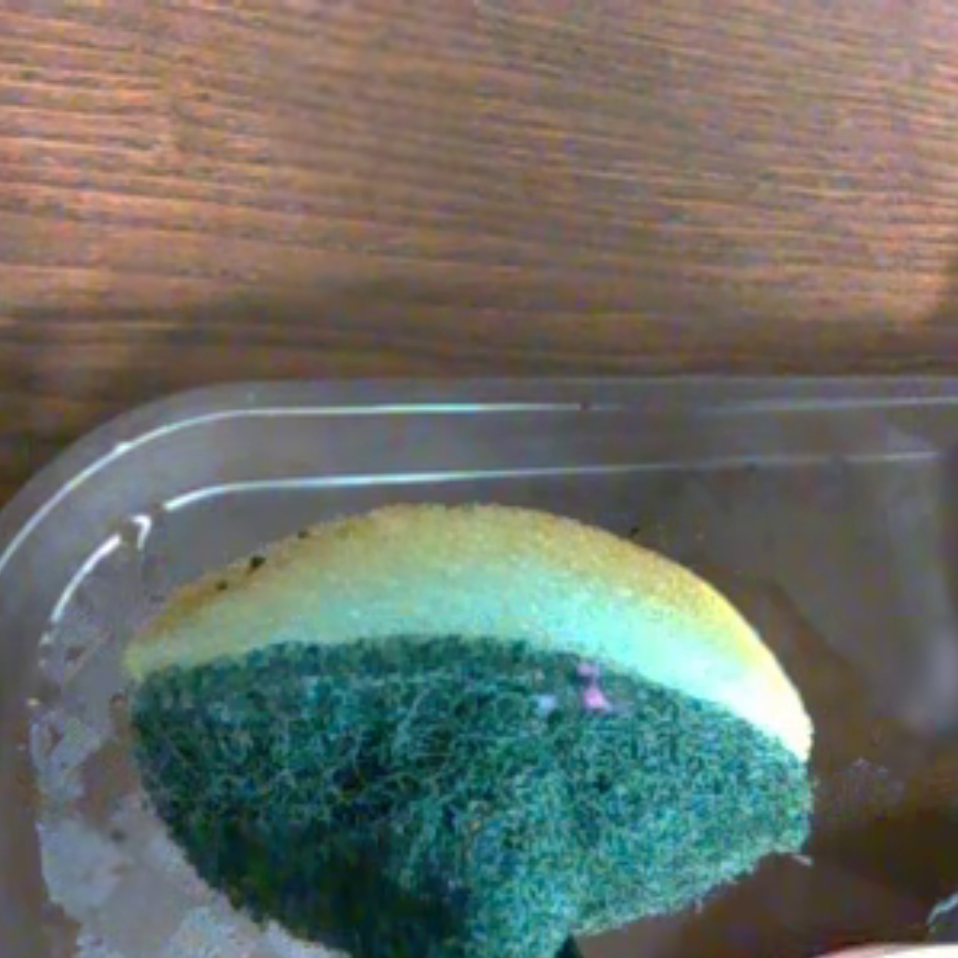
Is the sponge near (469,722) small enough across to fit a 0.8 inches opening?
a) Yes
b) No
b)

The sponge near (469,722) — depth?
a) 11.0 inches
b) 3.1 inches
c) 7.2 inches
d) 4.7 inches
b)

